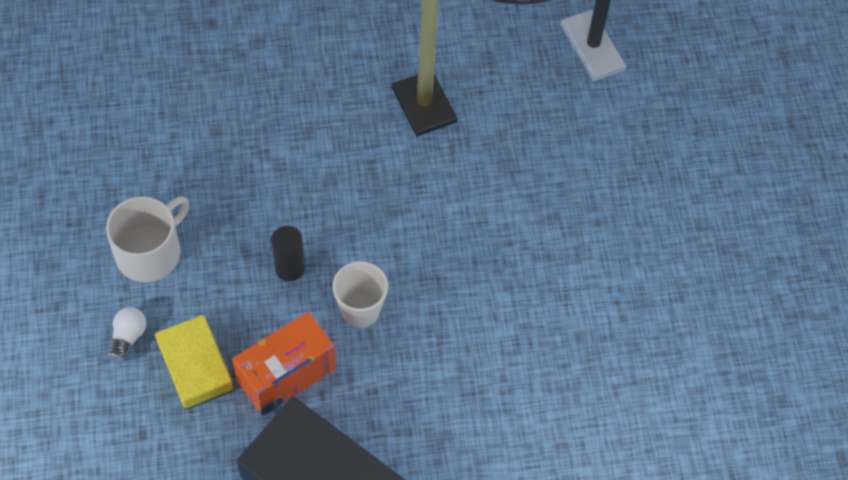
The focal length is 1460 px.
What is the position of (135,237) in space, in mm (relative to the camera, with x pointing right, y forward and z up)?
(-402, 2038, 3)

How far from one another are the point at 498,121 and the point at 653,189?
0.813 feet

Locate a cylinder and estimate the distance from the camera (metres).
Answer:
[288, 253], 1.944 metres

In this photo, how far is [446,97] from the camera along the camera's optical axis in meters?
2.154

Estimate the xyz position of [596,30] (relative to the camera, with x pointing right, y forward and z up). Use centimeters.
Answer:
(25.6, 216.6, 31.0)

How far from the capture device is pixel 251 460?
1.824m

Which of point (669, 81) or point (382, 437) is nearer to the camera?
point (382, 437)

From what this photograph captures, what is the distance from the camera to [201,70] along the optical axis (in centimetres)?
218.0

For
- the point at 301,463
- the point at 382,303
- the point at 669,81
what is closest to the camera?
the point at 301,463

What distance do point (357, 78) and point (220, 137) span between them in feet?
0.736

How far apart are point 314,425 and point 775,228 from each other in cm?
72.5

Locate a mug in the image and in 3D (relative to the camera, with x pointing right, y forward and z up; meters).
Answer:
(145, 237), at (-0.388, 2.038, 0.003)

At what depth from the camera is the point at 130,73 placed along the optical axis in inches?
85.57

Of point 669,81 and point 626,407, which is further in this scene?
point 669,81

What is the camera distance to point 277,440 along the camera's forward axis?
183.7cm

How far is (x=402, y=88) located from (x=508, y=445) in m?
0.568

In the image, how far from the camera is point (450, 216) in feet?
6.806

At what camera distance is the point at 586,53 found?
2199 mm

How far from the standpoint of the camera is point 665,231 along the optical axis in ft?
6.804
